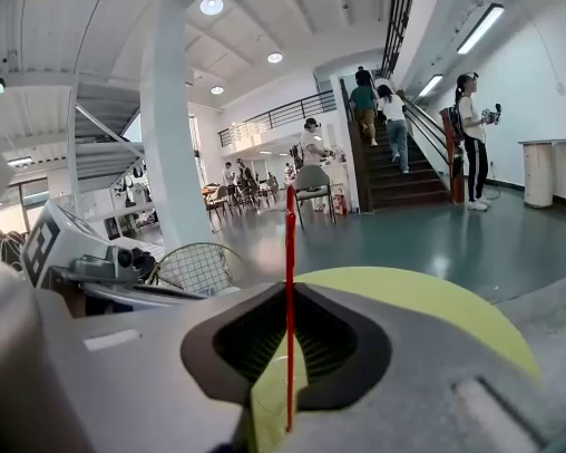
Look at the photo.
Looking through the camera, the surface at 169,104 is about 2.5 feet away.
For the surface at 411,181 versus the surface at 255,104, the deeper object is the surface at 255,104.
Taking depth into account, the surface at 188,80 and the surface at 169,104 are 19.7 feet apart.
